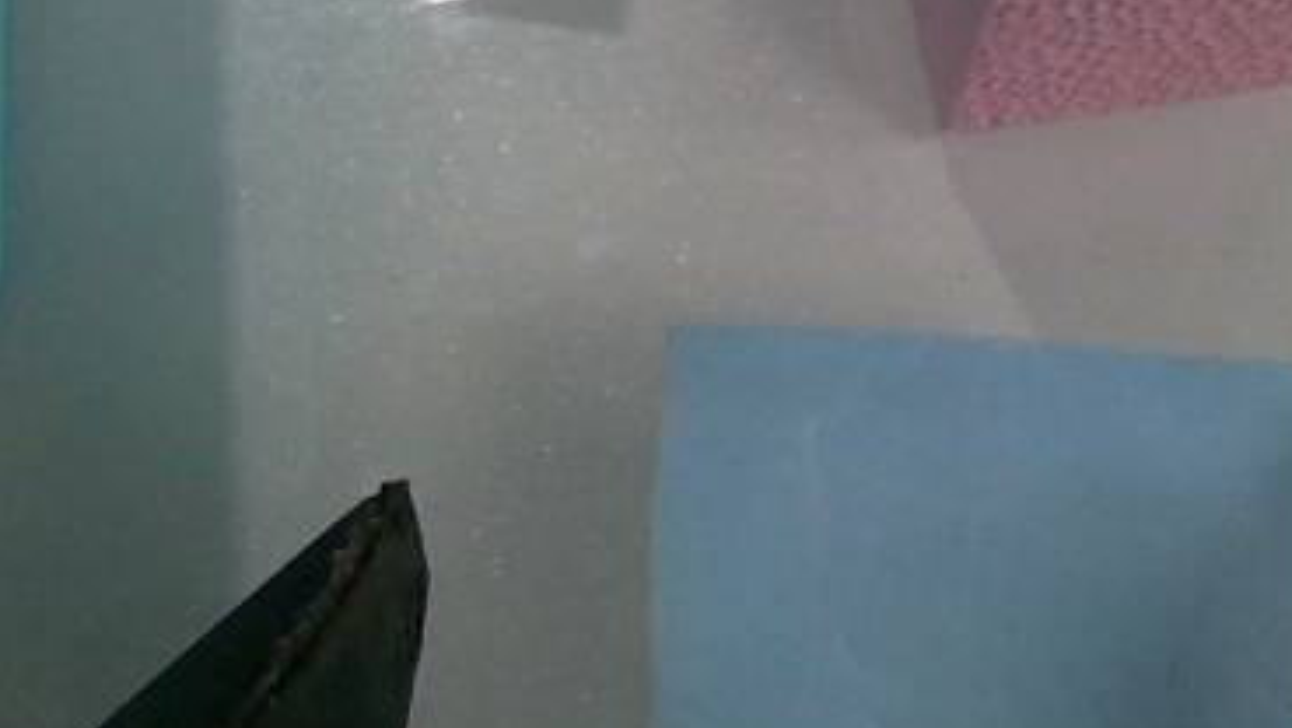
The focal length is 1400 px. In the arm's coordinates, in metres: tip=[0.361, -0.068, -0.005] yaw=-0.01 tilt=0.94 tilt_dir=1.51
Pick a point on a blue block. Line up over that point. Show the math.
Blue block: pixel (985, 666)
Going straight down, the gripper lands at: (920, 505)
Offset right in the image ≈ 0.005 m
Offset up in the image ≈ -0.012 m
Image right, in the arm's axes = (cos(yaw), sin(yaw)) = (cos(-0.01), sin(-0.01)) = (1.000, -0.010)
Image up, in the arm's axes = (-sin(yaw), cos(yaw)) = (0.010, 1.000)
Move = offset right · image right + offset up · image up = 0.005 · (1.000, -0.010) + (-0.012) · (0.010, 1.000) = (0.005, -0.012) m
Target = tip + move = (0.361, -0.068) + (0.005, -0.012) = (0.366, -0.080) m
Distance to move = √(0.005² + (-0.012)²) = 0.013 m
Lined up to begin with (within 0.02 m)? 0.013 < 0.02, so yes
